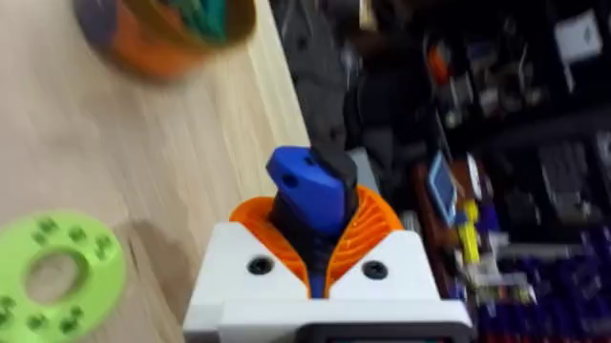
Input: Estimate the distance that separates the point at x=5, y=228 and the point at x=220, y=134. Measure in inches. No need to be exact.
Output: around 9 inches
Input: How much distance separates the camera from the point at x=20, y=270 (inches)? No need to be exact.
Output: around 9 inches
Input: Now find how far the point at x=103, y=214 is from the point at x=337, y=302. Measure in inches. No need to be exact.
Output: around 10 inches
